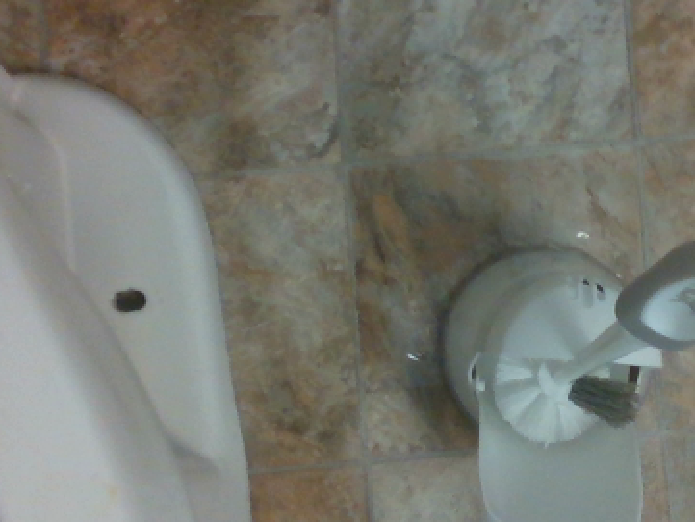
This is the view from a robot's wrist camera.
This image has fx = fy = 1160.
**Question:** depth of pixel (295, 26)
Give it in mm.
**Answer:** I'd estimate 781 millimetres.

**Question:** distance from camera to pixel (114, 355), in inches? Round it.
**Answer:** That's 18 inches.

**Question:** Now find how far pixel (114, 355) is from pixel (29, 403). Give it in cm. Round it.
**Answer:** About 4 centimetres, straight-line.

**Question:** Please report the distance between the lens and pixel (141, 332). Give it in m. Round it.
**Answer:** Depth: 0.76 metres.

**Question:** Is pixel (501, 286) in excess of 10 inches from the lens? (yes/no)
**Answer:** Yes

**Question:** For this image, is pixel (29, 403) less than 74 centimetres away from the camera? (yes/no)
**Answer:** Yes

